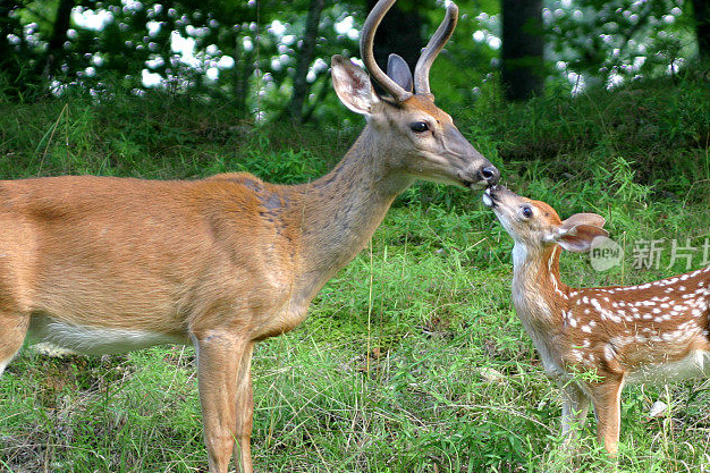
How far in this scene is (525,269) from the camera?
8.67m

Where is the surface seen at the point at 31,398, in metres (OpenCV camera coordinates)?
(-1.70, 0.85, 10.02)

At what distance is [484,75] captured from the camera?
21.2 metres

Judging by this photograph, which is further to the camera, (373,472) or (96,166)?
(96,166)

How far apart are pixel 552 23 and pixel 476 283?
26.2 ft

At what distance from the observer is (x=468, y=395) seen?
345 inches

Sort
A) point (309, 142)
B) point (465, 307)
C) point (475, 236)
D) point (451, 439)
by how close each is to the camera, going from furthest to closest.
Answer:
1. point (309, 142)
2. point (475, 236)
3. point (465, 307)
4. point (451, 439)

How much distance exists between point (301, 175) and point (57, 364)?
347 cm

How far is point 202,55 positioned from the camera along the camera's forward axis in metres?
21.2

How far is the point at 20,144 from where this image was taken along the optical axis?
1549 cm

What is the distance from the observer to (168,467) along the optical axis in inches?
339

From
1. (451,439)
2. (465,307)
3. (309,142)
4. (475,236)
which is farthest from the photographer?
(309,142)

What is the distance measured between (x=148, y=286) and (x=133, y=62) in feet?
37.2

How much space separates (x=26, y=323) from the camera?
815cm

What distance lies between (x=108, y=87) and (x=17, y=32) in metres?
3.12

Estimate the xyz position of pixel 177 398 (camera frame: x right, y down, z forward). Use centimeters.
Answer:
(-93, 85, 998)

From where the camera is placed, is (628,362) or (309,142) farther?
(309,142)

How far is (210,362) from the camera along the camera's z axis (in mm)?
8062

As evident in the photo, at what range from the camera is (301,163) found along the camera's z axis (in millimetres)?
14210

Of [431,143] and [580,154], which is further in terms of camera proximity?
[580,154]

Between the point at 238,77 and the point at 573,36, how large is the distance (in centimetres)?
392

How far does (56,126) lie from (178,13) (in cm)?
725

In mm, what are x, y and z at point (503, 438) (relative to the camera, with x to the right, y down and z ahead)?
(620, 846, 7944)
